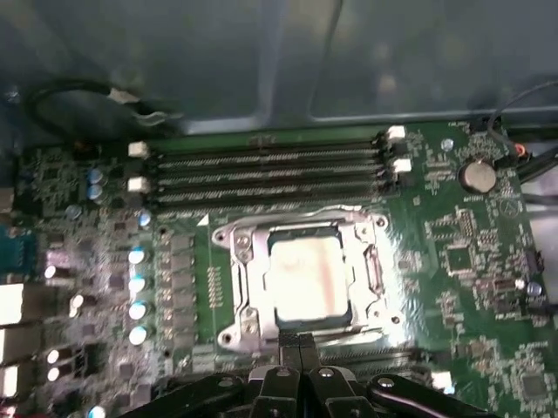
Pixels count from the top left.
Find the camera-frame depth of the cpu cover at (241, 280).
18.9 centimetres.
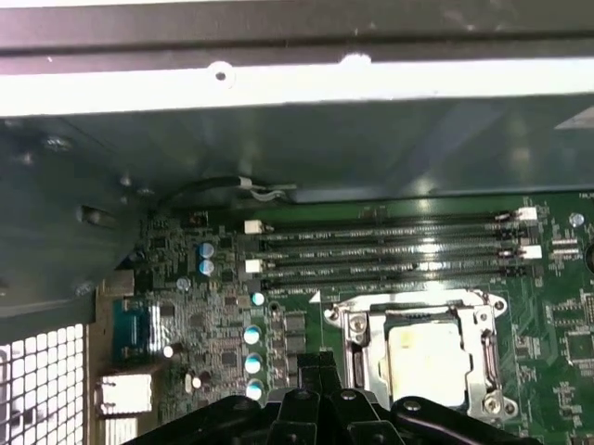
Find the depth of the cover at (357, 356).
19.7 centimetres.
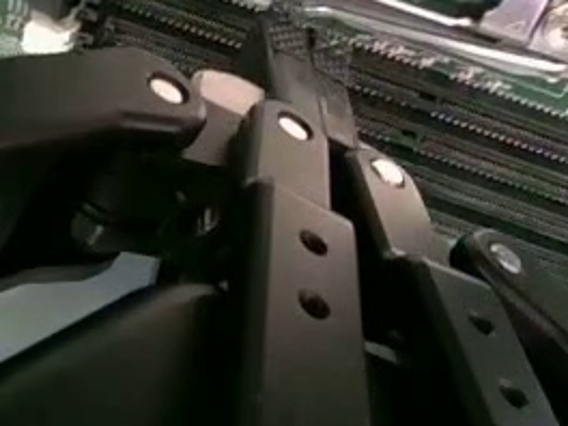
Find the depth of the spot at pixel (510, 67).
17.0 centimetres.
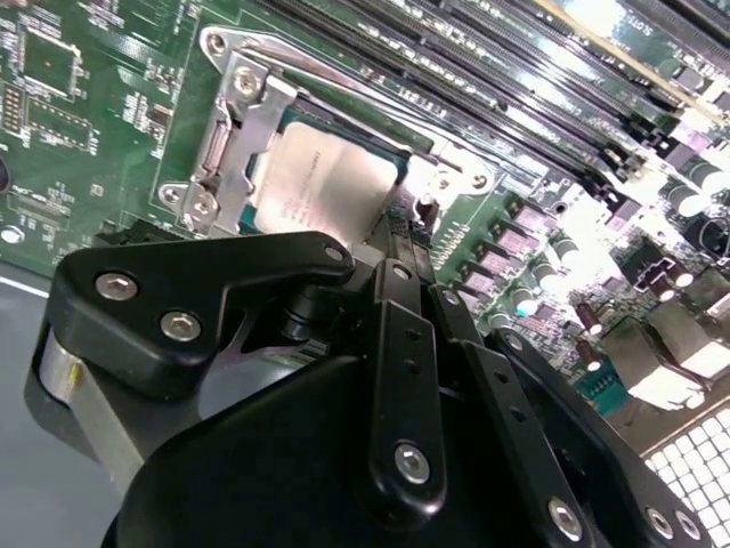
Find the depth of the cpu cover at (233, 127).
14.3 centimetres.
